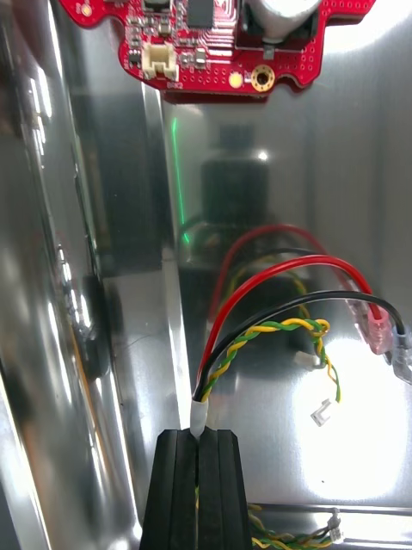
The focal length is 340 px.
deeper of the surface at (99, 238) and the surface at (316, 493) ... The surface at (316, 493).
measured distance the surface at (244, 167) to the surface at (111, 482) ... 12.9 centimeters.
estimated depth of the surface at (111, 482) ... 13.3 centimeters.
